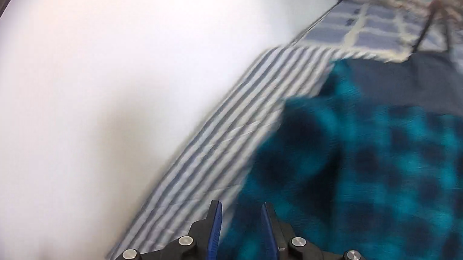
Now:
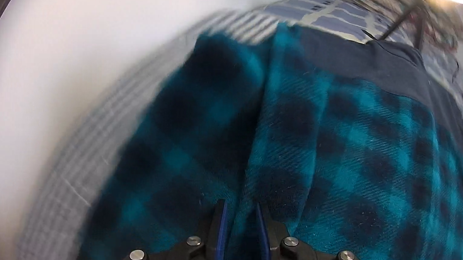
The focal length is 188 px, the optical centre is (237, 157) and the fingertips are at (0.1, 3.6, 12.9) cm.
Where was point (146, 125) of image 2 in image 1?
[250, 182]
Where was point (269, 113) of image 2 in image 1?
[351, 160]
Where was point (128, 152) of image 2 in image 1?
[240, 206]
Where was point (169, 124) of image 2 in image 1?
[269, 180]
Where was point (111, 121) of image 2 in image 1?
[205, 175]
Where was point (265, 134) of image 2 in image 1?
[349, 177]
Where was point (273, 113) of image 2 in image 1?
[354, 159]
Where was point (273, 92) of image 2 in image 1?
[352, 142]
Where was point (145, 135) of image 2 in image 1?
[251, 191]
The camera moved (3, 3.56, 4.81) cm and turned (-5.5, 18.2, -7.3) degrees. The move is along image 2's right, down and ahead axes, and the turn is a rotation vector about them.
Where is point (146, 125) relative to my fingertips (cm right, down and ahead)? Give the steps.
In image 1: (250, 182)
Lens distortion: too large to triangulate
Depth: about 17.1 cm
Right of the camera: about -9.2 cm
Down from the camera: about -3.2 cm
Offset = (right, down, depth) - fingertips = (-9.2, -3.2, 17.1) - (0.1, 3.6, 12.9) = (-9.3, -6.8, 4.2) cm
Between the fingers? no
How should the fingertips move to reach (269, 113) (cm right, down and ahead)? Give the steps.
In image 1: (351, 160)
Lens distortion: too large to triangulate
Depth: about 14.2 cm
Right of the camera = (x - centre x) * depth / focal length = (269 - 237) * 14.2 / 188 = 2.4 cm
Down from the camera = (y - centre y) * depth / focal length = (113 - 157) * 14.2 / 188 = -3.3 cm
Offset = (right, down, depth) - fingertips = (2.4, -3.3, 14.2) - (0.1, 3.6, 12.9) = (2.3, -6.9, 1.3) cm
Between the fingers? no
